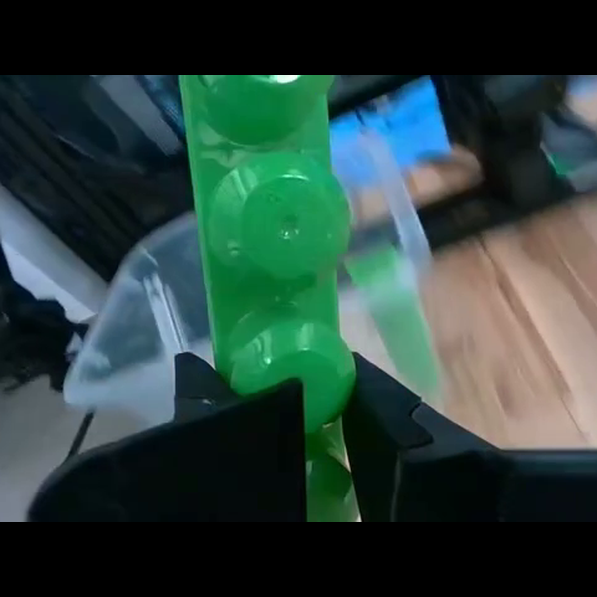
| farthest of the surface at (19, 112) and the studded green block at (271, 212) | the surface at (19, 112) |
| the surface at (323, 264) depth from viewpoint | 0.083 m |
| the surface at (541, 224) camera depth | 0.366 m |
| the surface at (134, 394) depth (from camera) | 0.263 m |
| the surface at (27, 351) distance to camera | 0.516 m |
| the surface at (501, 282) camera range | 0.346 m |
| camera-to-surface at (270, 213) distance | 0.078 m |
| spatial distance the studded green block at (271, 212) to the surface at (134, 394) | 0.226 m |
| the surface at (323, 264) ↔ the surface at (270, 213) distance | 0.015 m |
